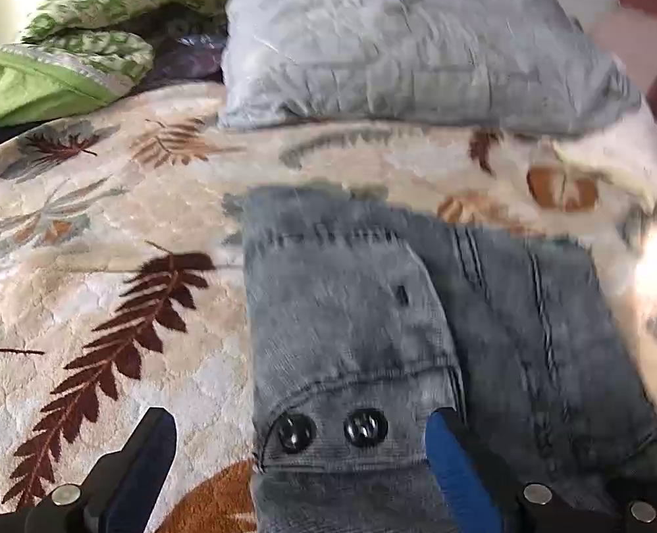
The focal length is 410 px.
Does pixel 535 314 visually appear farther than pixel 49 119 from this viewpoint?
No

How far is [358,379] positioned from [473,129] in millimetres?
497

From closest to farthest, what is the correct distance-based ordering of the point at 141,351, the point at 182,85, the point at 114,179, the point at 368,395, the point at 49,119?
1. the point at 368,395
2. the point at 141,351
3. the point at 114,179
4. the point at 49,119
5. the point at 182,85

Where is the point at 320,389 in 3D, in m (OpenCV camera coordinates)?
(-0.002, 0.045, 0.144)

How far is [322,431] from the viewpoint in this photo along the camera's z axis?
135 mm

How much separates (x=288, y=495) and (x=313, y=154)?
0.378 metres

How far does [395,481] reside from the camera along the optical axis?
12.4 centimetres

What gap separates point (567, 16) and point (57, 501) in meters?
0.903

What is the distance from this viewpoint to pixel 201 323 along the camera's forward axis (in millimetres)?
230

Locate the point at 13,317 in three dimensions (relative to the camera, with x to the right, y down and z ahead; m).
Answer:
(-0.212, 0.029, 0.211)

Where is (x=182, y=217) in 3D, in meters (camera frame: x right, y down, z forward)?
(-0.121, -0.043, 0.321)

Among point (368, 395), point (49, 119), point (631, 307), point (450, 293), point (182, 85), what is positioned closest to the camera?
point (368, 395)

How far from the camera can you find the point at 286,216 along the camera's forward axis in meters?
0.220

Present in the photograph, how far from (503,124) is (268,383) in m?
0.539

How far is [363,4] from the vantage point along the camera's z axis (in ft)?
1.595

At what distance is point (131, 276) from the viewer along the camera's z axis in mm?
257

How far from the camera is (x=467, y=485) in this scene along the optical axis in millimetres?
78

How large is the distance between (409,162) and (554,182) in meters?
0.200

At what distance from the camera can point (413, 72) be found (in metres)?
0.475

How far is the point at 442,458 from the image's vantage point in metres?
0.094

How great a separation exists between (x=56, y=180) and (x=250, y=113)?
256 millimetres

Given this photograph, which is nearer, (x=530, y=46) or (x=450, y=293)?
(x=450, y=293)

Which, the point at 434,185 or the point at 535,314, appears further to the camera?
the point at 434,185
